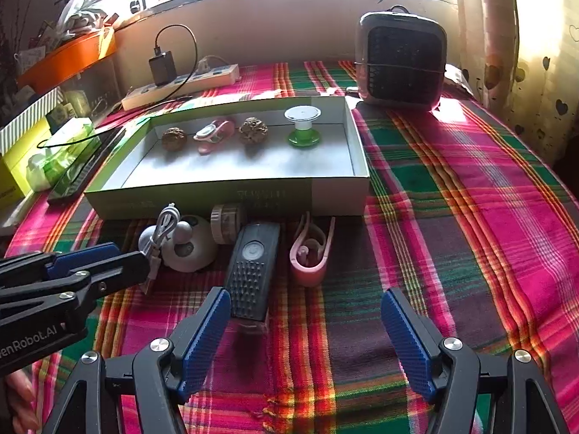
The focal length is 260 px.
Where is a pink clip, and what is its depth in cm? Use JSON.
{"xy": [311, 253], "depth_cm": 15.7}
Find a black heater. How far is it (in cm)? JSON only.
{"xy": [399, 62], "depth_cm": 25.8}
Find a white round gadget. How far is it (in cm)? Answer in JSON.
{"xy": [190, 245], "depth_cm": 15.6}
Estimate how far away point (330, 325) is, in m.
0.136
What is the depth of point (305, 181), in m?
0.163
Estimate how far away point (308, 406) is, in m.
0.105
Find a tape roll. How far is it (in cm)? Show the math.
Location: (226, 222)
Edge pixels: (210, 224), (244, 224)
Size in the image = 244 - 210 = 34 px
Actual size ≈ 2.1 cm
Distance = focal length * actual size / size in the image = 260 * 2.1 / 34 = 16.1 cm
